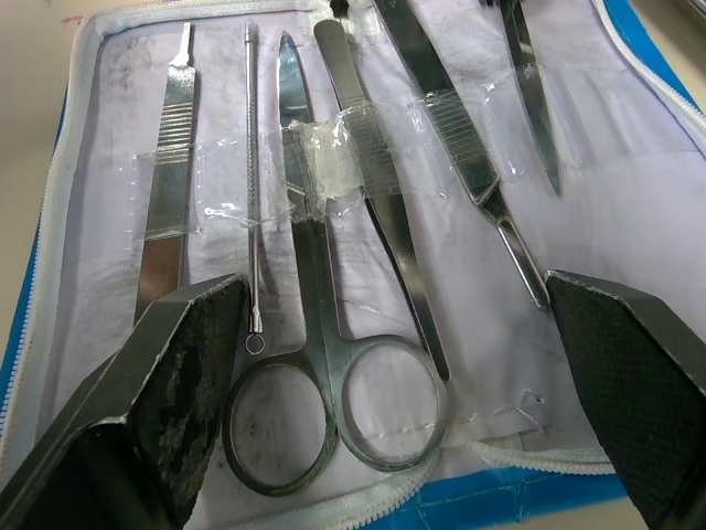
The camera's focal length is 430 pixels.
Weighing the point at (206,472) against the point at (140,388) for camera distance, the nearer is the point at (140,388).
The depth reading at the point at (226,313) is 90 millimetres.
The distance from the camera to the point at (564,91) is 130 millimetres.
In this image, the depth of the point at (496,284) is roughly 104 millimetres.
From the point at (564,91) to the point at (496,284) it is 69 millimetres.
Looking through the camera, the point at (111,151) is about 123 millimetres away.
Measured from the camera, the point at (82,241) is 108 millimetres away.
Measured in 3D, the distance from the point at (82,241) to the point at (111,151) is 30 millimetres.
